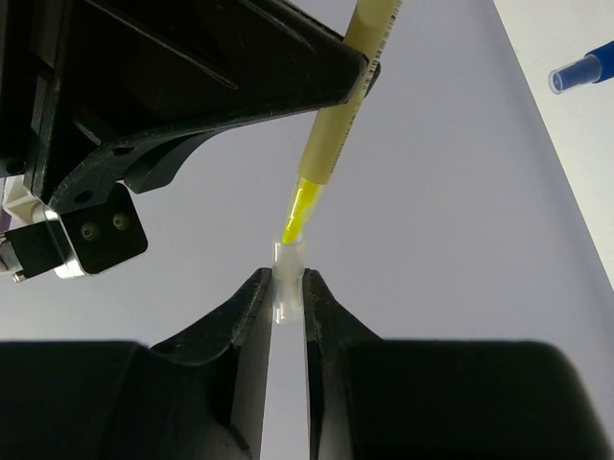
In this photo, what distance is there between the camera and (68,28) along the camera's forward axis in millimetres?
106

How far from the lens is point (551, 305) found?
574 millimetres

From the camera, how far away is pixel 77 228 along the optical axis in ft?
0.577

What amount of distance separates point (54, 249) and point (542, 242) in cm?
63.5

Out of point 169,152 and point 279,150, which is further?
point 279,150

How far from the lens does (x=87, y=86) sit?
0.119 m

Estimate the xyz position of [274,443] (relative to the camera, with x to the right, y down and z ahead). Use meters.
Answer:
(-0.047, 0.341, 0.612)

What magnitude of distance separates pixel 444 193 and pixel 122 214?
525 mm

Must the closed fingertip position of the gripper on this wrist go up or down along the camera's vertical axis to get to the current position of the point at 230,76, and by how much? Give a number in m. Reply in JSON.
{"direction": "up", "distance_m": 0.063}

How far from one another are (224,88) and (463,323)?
0.589 meters

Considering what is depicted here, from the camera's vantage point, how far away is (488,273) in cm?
59.1

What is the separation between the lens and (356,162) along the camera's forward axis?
2.068 ft

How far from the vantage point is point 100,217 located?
18.7cm

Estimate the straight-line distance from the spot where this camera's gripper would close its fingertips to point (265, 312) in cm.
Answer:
3.6

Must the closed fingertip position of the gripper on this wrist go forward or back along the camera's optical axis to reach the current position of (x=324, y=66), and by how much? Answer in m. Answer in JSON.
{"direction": "back", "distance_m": 0.052}

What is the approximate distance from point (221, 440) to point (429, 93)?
65.0cm

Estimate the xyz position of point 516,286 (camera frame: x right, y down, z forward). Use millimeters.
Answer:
(334, 79, 583)

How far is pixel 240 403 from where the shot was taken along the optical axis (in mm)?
73

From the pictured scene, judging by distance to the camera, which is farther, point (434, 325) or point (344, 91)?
point (434, 325)

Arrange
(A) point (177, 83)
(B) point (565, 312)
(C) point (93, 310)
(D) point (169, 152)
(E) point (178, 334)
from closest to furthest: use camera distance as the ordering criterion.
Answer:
1. (E) point (178, 334)
2. (A) point (177, 83)
3. (D) point (169, 152)
4. (B) point (565, 312)
5. (C) point (93, 310)

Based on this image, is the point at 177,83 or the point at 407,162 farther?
the point at 407,162

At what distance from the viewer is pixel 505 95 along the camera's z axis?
1.952ft

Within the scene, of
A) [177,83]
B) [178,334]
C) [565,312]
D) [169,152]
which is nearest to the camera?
[178,334]

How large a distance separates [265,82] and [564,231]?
0.627 meters

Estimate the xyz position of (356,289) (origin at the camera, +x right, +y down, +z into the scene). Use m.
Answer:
(0.088, 0.090, 0.624)

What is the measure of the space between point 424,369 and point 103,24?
128 millimetres

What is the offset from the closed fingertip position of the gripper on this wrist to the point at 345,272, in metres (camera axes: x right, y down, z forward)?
(0.076, 0.044, 0.478)
